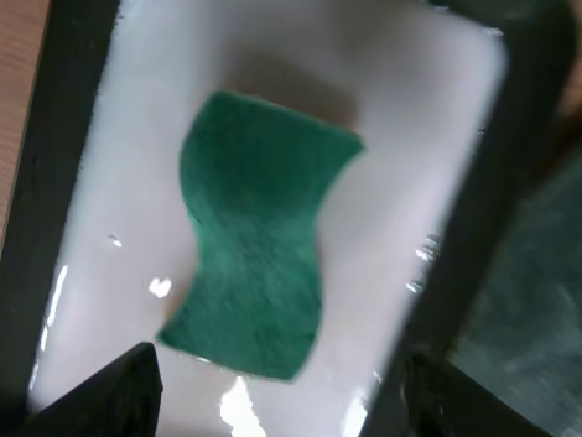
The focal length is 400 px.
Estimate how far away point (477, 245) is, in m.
0.178
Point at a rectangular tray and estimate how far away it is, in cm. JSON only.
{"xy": [20, 248], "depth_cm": 15.7}
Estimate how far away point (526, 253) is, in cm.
20.4
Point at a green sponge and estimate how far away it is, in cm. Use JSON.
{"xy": [254, 248], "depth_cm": 16.9}
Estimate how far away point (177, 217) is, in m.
0.190
